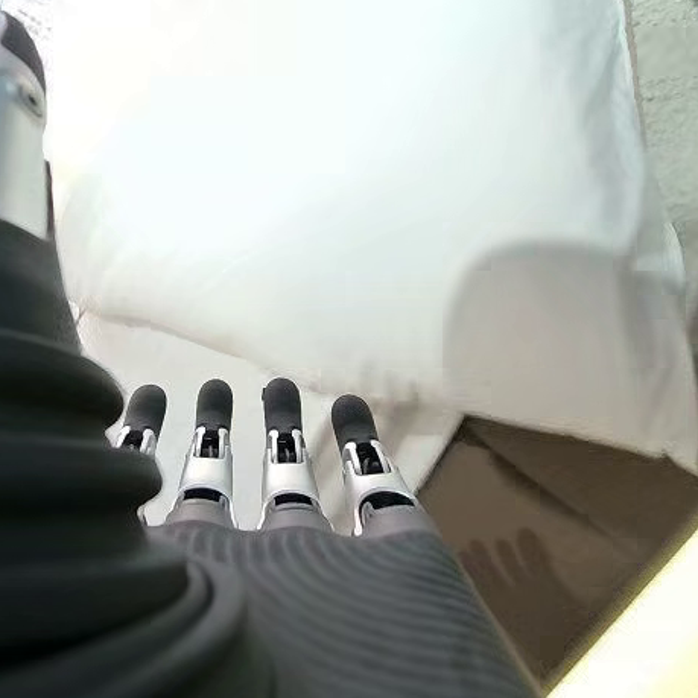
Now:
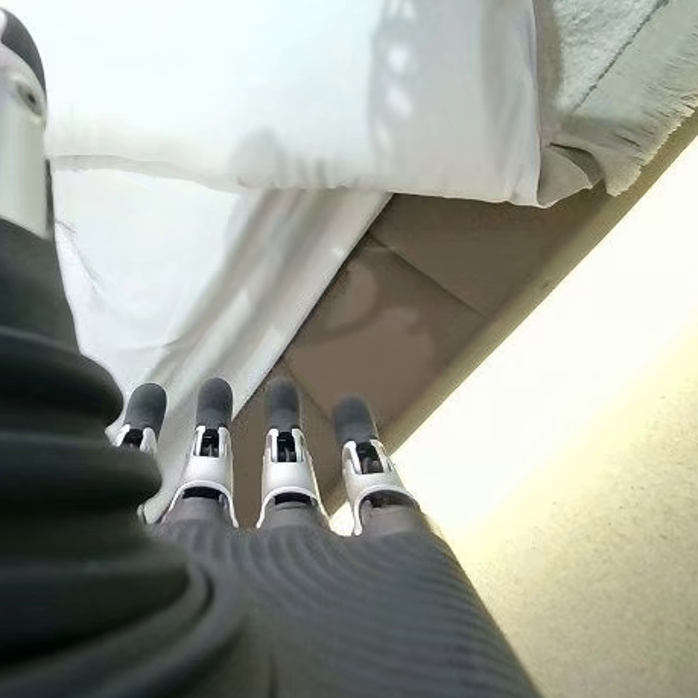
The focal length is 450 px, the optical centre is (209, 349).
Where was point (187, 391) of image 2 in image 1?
hidden
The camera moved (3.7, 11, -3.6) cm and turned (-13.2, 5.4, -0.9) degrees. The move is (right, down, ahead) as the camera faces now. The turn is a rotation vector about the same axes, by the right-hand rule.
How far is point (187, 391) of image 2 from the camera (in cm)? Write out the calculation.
In image 1: hidden, so can't triangulate
Estimated depth ~ 64.3 cm
